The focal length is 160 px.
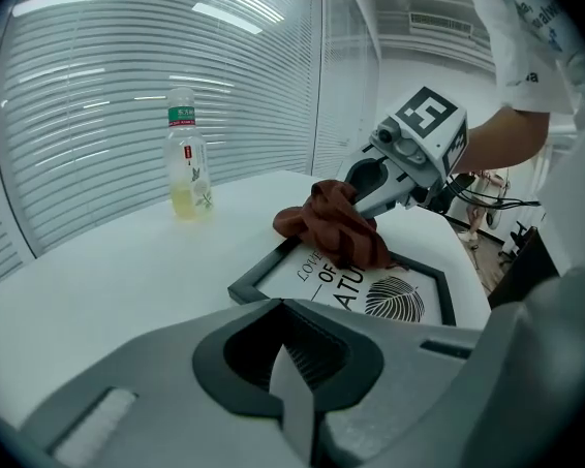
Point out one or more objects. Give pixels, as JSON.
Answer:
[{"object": "clear plastic bottle", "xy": [187, 164]}, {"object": "rust-brown cloth", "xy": [339, 230]}]

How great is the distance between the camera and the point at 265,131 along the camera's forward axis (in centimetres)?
52.1

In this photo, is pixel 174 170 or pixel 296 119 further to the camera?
pixel 296 119

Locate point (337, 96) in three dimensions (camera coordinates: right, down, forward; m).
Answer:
(0.318, -0.937, 0.832)

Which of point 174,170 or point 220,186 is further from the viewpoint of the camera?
point 220,186

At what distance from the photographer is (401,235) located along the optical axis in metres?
0.285

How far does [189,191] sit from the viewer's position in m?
0.223

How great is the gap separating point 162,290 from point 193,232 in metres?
0.110

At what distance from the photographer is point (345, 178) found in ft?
0.690

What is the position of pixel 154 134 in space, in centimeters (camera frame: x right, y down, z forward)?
(-30.1, -21.5, 23.3)

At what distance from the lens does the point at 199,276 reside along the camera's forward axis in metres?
0.151

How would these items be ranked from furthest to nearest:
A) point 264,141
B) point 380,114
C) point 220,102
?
point 380,114 > point 264,141 > point 220,102

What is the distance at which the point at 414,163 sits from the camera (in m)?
0.158

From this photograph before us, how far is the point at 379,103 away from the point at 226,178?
8.989 ft

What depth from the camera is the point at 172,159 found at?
190 millimetres

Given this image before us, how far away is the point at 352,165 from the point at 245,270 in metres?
0.203

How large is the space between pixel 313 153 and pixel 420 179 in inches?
33.70

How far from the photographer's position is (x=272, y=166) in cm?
64.2
